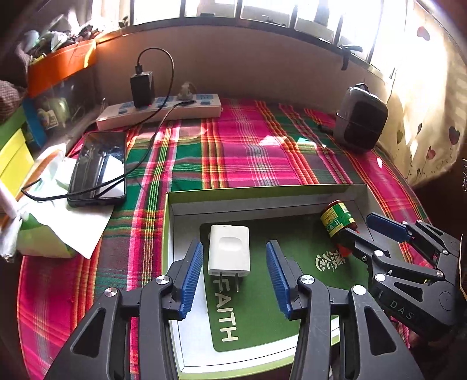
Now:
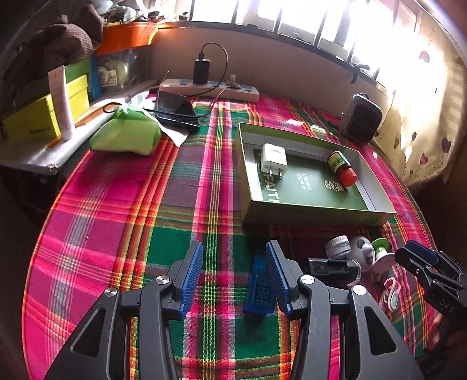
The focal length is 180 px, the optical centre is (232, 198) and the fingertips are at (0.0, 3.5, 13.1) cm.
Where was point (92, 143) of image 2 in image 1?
[20, 249]
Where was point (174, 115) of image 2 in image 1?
[91, 190]
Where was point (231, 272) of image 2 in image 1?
out of view
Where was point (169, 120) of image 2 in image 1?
[83, 200]
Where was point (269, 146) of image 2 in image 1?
[221, 231]
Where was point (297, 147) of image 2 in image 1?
[272, 205]
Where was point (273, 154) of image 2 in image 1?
[226, 250]
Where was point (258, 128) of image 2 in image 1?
[206, 193]
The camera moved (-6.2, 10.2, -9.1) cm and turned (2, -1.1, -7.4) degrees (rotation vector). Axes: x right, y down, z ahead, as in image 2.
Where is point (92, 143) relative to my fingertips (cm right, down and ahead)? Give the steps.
In image 1: (20, 249)
Lens distortion: too large to triangulate
Depth: about 17.4 cm
Right of the camera: about -18.4 cm
Down from the camera: about -7.3 cm
From the fingertips = (right, down, depth) - fingertips = (-18.4, -7.3, 17.4) - (0.0, 3.5, 13.1) = (-18.4, -10.8, 4.3) cm
Between the fingers? no
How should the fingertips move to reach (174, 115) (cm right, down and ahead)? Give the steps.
In image 1: (91, 190)
Lens distortion: too large to triangulate
Depth: about 23.8 cm
Right of the camera: about -8.7 cm
Down from the camera: about -12.4 cm
From the fingertips = (right, down, depth) - fingertips = (-8.7, -12.4, 23.8) - (0.0, 3.5, 13.1) = (-8.7, -15.9, 10.7) cm
Between the fingers? no
